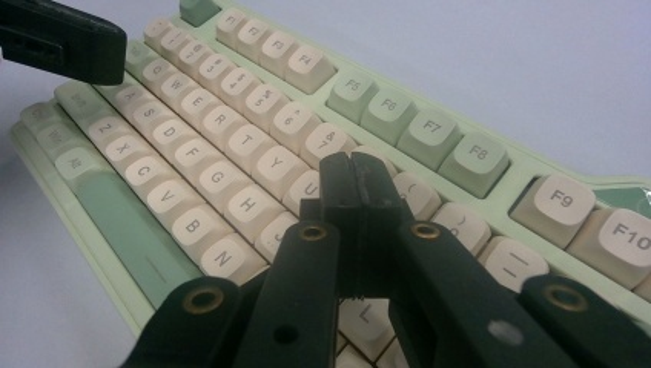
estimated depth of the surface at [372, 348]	9.4 centimeters
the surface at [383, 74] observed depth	19.8 centimeters
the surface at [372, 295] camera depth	8.1 centimeters
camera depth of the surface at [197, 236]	11.9 centimeters
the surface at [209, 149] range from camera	14.1 centimeters
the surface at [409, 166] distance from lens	12.5 centimeters
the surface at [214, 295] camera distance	5.9 centimeters
